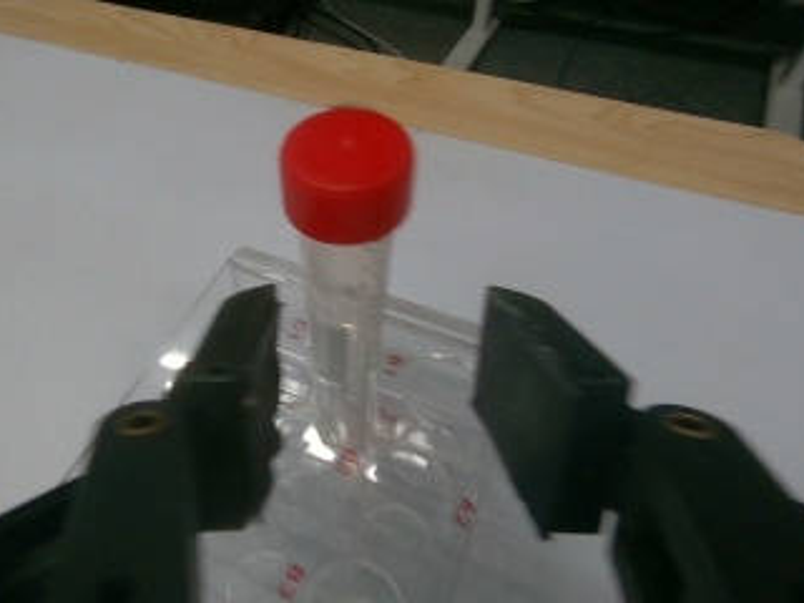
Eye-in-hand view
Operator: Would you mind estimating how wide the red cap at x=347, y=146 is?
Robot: 1.9 centimeters
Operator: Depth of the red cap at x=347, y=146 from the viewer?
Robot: 8.1 centimeters
